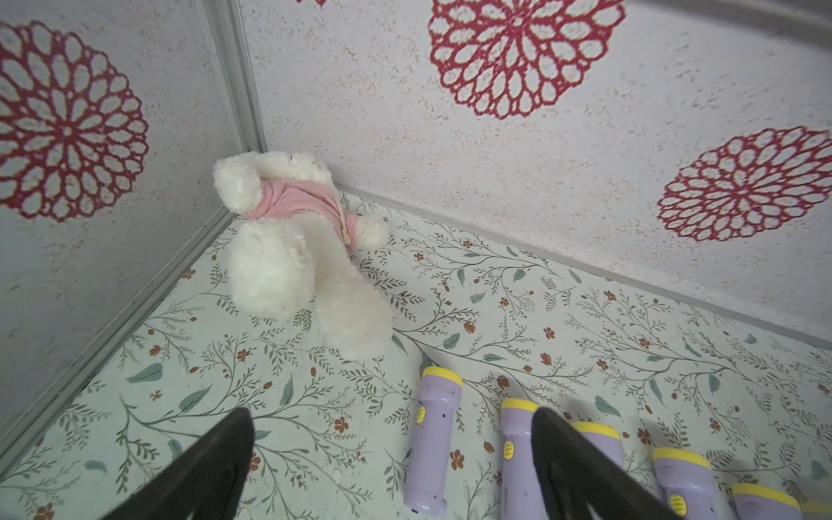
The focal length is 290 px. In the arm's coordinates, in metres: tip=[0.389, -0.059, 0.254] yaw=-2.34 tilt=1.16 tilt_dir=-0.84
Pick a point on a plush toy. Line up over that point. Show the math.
Plush toy: at (290, 264)
Going straight down, the gripper lands at: (359, 483)
Error right in the image ≈ -0.070 m
Error up in the image ≈ 0.119 m
Image right, in the arm's axes = (cos(yaw), sin(yaw)) = (cos(-2.34), sin(-2.34)) = (-0.696, -0.718)
Image up, in the arm's axes = (-sin(yaw), cos(yaw)) = (0.718, -0.696)
Move = error right · image right + error up · image up = -0.070 · (-0.696, -0.718) + 0.119 · (0.718, -0.696) = (0.134, -0.033) m
Target = tip + move = (0.389, -0.059) + (0.134, -0.033) = (0.523, -0.092) m
Length of the move = √(0.134² + (-0.033)²) = 0.138 m
Lined up to begin with (within 0.02 m)? 0.138 ≥ 0.02, so no
